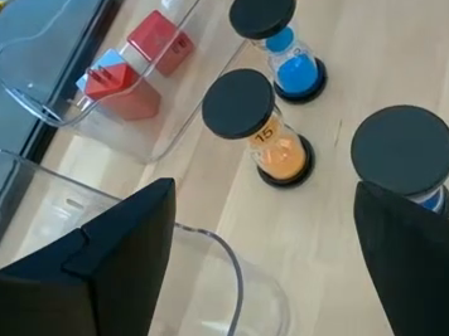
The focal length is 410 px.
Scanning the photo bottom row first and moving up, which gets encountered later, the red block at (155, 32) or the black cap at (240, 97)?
the red block
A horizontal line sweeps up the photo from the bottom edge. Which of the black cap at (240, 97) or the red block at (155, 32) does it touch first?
the black cap
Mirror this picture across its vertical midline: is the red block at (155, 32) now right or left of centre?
right
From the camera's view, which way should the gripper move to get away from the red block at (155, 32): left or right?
right
